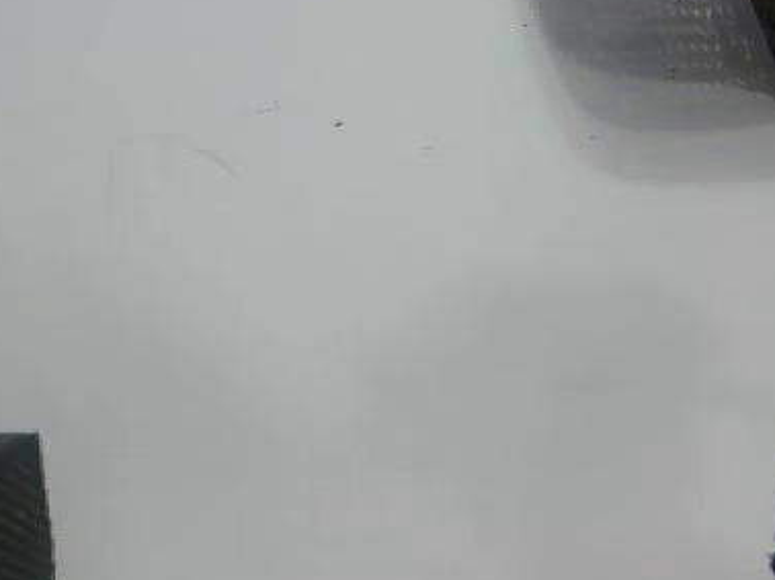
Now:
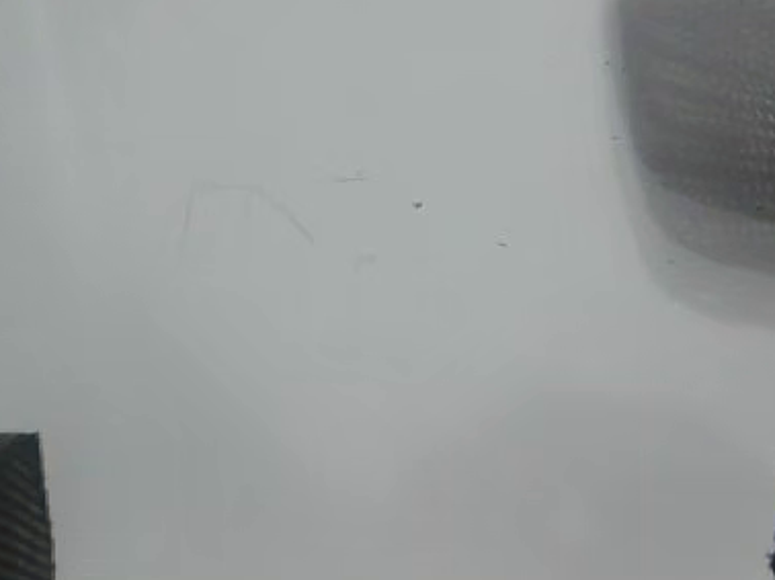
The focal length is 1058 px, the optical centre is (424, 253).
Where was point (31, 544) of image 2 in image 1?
on the gripper
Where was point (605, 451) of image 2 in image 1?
[554, 329]
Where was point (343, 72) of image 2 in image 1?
[246, 6]
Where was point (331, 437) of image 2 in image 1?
[288, 362]
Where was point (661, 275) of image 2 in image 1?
[586, 152]
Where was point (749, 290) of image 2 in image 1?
[673, 150]
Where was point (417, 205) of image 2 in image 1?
[339, 125]
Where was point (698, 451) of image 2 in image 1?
[642, 313]
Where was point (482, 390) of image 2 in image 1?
[428, 292]
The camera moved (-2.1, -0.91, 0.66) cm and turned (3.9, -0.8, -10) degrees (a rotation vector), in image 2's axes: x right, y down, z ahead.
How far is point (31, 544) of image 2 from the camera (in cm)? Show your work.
In image 1: it moves with the camera, so can't triangulate
Depth by eye ≈ 11.7 cm
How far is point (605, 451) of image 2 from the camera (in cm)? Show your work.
In image 1: (554, 329)
Lens distortion: small
Corrected for the turn = (554, 329) rotated by (-3.9, 0.8, 10) degrees = (548, 425)
Shift in x = 548 - 605 = -57 px
Pixels from centre = 548 - 424 = 124 px
Depth = (focal length * move right - pixels from centre * move ahead) / shift = (1058 * (-2.1) - 124 * 0.66) / (-57) = (-2221.8 - 81.84) / (-57) = -2303.64 / (-57) = 40.4 cm
